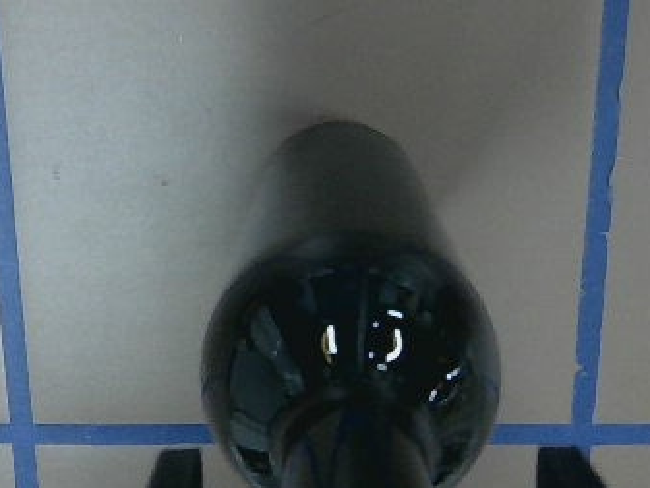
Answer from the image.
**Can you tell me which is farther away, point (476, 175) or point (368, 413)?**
point (476, 175)

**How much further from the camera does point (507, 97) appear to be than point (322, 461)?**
~180 millimeters

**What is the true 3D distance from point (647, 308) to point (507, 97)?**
~107 millimeters

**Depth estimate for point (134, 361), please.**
~384 millimeters

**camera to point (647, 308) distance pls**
~375 millimeters

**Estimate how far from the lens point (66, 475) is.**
~402 millimeters

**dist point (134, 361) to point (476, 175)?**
~163 millimeters

